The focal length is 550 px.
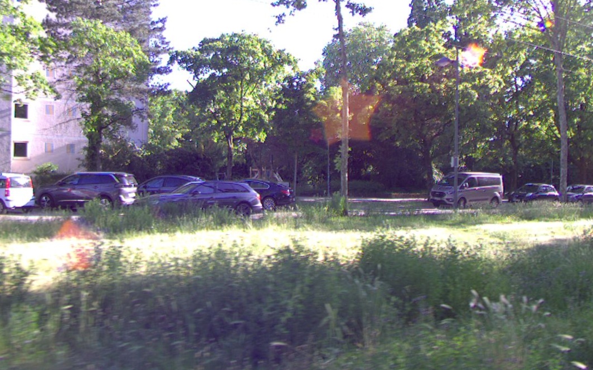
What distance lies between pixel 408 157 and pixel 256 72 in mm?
25452

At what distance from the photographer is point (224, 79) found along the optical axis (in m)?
30.3

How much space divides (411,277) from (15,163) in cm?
3956

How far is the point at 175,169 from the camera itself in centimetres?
3615

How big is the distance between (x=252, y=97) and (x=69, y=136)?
51.7 feet

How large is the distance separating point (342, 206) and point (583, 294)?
496 inches

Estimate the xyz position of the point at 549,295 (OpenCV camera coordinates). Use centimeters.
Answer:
(254, 107, 594)

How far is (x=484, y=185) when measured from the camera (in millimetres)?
34386

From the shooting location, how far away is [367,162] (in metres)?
48.5

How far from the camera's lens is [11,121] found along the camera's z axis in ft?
124

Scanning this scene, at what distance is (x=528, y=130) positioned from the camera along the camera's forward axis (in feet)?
142

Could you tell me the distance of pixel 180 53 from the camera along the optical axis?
3004 centimetres

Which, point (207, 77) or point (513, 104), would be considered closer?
point (207, 77)

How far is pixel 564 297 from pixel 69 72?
32.6m

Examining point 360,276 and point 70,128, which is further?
point 70,128

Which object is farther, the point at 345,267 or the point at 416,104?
the point at 416,104

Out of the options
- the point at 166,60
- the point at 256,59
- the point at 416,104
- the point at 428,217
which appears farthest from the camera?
the point at 416,104

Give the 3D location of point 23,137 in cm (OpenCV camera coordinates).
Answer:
(-2014, -338, 3851)

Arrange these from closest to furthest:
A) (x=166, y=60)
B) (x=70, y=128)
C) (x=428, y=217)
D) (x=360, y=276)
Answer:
(x=360, y=276) < (x=428, y=217) < (x=166, y=60) < (x=70, y=128)

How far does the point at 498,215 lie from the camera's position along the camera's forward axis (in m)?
20.1

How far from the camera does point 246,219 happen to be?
47.9ft

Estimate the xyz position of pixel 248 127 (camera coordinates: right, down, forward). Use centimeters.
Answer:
(-324, -369, 3598)

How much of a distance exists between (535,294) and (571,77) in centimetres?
4023
